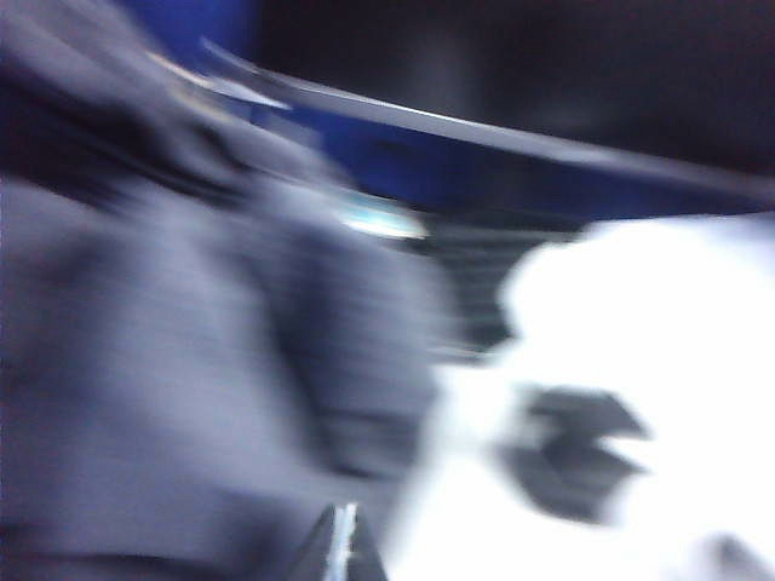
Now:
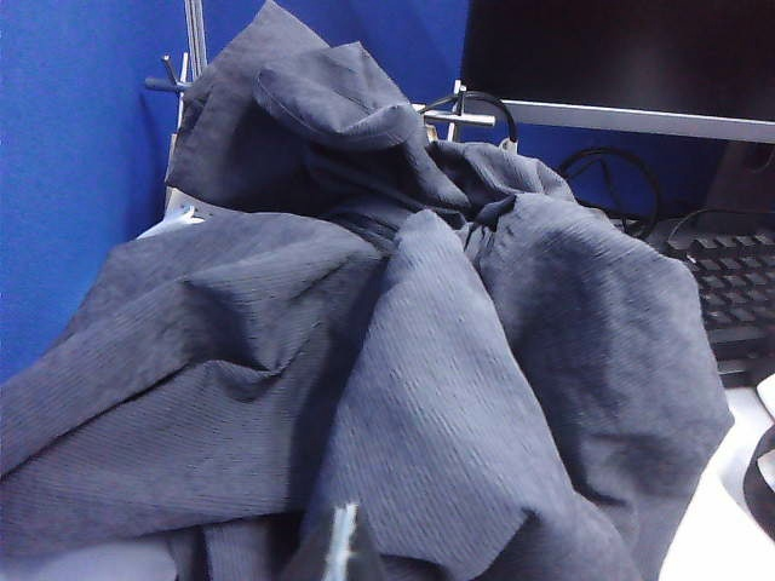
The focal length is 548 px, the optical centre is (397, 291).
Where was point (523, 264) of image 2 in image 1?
[277, 253]
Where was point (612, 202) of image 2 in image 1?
[403, 194]
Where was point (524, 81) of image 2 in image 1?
[314, 68]
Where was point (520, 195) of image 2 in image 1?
[277, 184]
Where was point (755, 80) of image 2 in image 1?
[516, 96]
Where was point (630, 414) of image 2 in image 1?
[371, 394]
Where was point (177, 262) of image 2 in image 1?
out of view
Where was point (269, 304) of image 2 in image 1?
out of view
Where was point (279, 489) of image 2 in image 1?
out of view
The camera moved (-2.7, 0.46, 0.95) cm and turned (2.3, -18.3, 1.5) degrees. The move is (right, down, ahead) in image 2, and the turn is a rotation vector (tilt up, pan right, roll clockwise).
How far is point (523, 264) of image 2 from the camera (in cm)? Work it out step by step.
Same point in image 1: (277, 253)
Lens distortion: small
Without the rotation = (277, 253) rotated by (-2.3, 18.3, -1.5) degrees = (454, 277)
Disparity in x = 454 - 523 = -69 px
Pixels from centre = 454 - 397 = 57 px
Depth = (focal length * move right - pixels from centre * move ahead) / disparity = (548 * (-2.7) - 57 * 0.95) / (-69) = (-1479.6 - 54.15) / (-69) = -1533.75 / (-69) = 22.2 cm
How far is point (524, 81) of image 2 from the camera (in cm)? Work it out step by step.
Same point in image 1: (314, 68)
Lens distortion: small
Without the rotation = (314, 68) rotated by (-2.3, 18.3, -1.5) degrees = (485, 93)
Disparity in x = 485 - 524 = -39 px
Pixels from centre = 485 - 397 = 88 px
Depth = (focal length * move right - pixels from centre * move ahead) / disparity = (548 * (-2.7) - 88 * 0.95) / (-39) = (-1479.6 - 83.6) / (-39) = -1563.2 / (-39) = 40.1 cm
